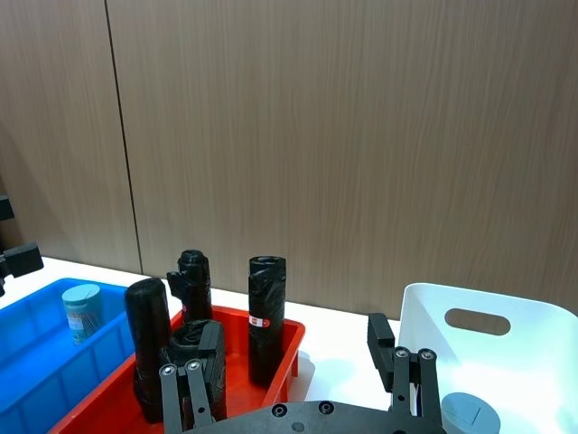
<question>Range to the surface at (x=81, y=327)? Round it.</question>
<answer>Approximately 20 in.</answer>
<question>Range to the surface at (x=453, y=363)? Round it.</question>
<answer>Approximately 19 in.</answer>
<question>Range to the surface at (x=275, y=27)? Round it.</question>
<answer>Approximately 20 in.</answer>
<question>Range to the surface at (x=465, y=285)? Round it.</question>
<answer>Approximately 22 in.</answer>
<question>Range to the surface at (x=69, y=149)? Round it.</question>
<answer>Approximately 28 in.</answer>
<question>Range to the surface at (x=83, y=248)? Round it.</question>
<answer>Approximately 31 in.</answer>
